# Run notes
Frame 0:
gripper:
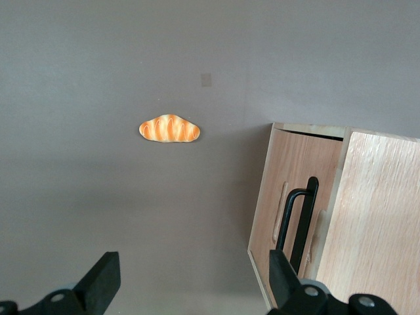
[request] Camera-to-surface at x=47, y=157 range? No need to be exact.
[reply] 60 cm, roughly.
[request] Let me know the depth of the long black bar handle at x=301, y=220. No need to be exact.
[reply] Estimated at 39 cm.
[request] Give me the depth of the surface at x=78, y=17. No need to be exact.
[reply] It's 56 cm away.
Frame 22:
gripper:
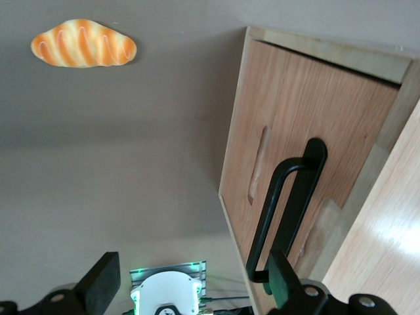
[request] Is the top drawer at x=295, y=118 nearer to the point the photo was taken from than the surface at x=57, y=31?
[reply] Yes.
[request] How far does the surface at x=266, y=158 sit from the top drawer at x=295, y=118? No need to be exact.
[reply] Looks like 8 cm.
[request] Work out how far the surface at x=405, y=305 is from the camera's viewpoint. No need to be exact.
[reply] Around 26 cm.
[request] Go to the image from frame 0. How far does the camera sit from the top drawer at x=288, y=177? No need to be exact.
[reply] Around 47 cm.
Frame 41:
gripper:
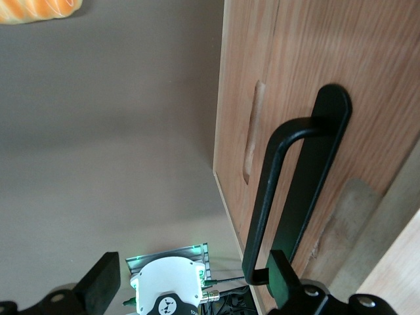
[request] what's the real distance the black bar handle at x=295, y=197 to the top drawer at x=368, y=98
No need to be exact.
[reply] Around 9 cm, point to point.
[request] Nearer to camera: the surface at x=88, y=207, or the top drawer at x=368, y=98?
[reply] The nearer one is the top drawer at x=368, y=98.
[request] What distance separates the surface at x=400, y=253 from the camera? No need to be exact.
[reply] Its depth is about 12 cm.
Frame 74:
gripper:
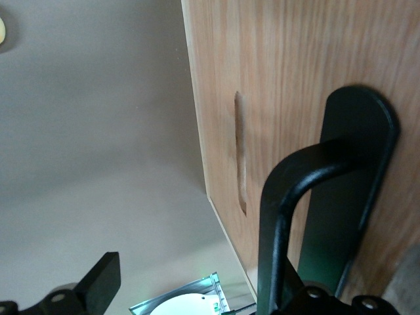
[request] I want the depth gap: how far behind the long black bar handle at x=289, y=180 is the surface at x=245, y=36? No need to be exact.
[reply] It's 7 cm deeper.
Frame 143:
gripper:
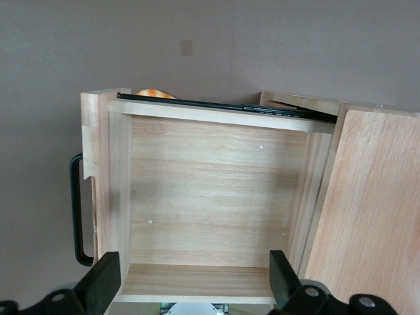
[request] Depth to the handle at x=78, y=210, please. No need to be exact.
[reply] 34 cm, roughly.
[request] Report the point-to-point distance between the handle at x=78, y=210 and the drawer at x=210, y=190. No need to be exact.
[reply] 19 cm
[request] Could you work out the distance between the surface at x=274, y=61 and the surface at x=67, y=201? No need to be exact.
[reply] 58 cm or so.
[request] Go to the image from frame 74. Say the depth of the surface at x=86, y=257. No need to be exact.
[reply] Close to 42 cm.
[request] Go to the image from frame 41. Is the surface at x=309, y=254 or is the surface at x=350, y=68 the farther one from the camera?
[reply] The surface at x=309, y=254 is more distant.
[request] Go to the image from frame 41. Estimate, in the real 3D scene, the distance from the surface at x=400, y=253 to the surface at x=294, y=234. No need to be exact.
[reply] That's roughly 8 cm.
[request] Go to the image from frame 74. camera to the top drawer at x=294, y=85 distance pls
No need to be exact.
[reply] Approximately 12 cm.
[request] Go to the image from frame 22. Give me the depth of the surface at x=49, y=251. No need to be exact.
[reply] It's about 57 cm away.
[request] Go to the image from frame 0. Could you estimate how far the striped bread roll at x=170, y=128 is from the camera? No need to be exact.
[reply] It's about 57 cm away.
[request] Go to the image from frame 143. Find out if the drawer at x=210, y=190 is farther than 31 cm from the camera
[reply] Yes.
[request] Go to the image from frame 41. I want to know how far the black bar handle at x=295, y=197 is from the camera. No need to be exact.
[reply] The camera is 19 cm from the black bar handle at x=295, y=197.
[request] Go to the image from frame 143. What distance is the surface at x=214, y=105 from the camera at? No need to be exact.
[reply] I'd say 33 cm.
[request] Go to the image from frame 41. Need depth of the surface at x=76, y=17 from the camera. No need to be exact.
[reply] Depth: 31 cm.
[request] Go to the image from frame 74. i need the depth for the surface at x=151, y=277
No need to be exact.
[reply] Close to 50 cm.
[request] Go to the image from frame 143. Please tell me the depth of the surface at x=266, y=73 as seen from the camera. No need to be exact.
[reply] I'd say 56 cm.
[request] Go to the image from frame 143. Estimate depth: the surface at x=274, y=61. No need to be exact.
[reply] I'd say 55 cm.
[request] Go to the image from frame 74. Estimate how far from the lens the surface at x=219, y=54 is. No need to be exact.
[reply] The camera is 21 cm from the surface at x=219, y=54.
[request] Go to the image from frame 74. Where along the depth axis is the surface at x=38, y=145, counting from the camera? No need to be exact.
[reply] 31 cm, roughly.
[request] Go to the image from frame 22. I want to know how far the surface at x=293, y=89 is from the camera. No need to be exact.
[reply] Close to 27 cm.
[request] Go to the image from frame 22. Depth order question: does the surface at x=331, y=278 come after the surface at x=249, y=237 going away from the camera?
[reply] No.
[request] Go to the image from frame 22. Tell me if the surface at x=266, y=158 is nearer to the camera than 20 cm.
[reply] No.
